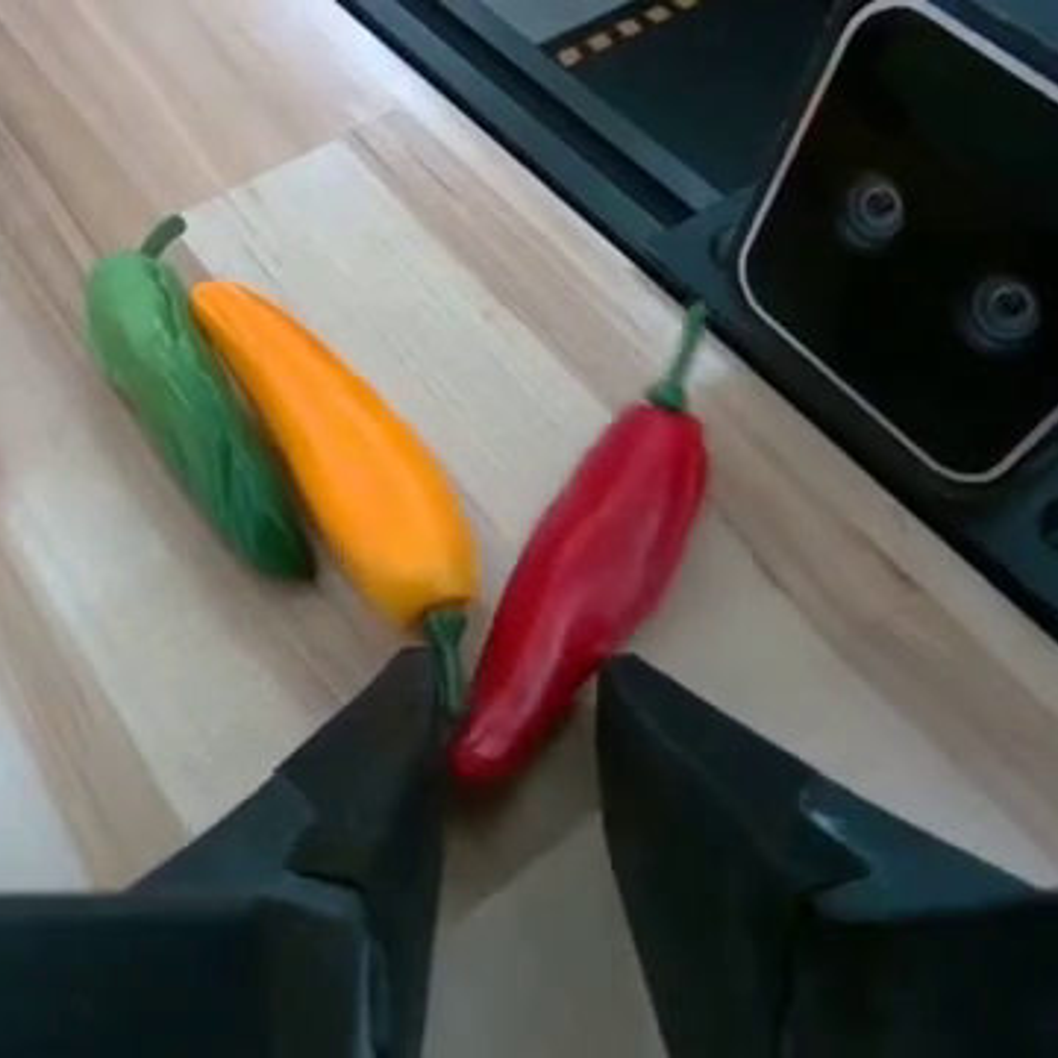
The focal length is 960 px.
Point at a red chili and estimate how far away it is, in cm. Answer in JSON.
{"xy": [589, 574], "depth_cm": 11.0}
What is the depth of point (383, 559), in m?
0.108
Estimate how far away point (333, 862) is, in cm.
6.2
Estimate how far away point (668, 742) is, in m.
0.082
